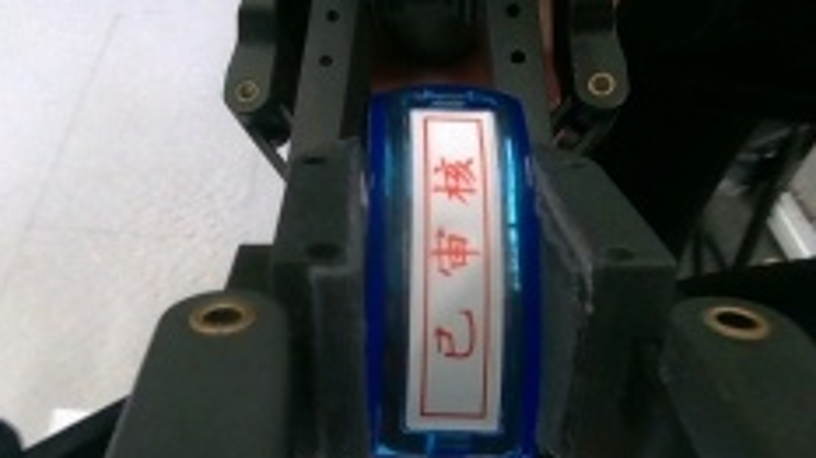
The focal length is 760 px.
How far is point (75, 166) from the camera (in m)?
0.355
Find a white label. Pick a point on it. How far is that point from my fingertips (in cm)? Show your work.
Where the fingertips would meet: at (418, 247), depth ≈ 10.8 cm
White label: at (453, 365), depth ≈ 10.3 cm
Ahead = object depth - fingertip depth = 10.3 - 10.8 = -0.5 cm
Right of the fingertips ≈ 0.5 cm
Down from the fingertips ≈ 1.6 cm
Straight-line distance = √(ahead² + right² + down²) = √((-0.5)² + 0.5² + 1.6²) = 1.7 cm
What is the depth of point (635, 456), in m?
0.091
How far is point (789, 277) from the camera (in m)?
0.376
